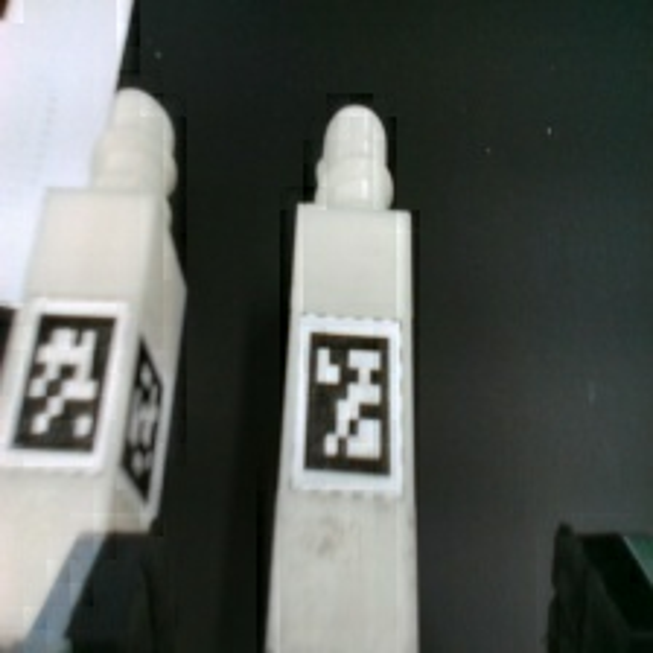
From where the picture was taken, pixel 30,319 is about 11.2 cm away.
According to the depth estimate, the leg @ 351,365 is 10.9 cm from the camera.
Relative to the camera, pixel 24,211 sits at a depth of 15.8 cm.
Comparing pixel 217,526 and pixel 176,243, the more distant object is pixel 176,243.
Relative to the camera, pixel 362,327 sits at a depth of 11.2 cm.
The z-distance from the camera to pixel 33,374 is 10.8 cm.
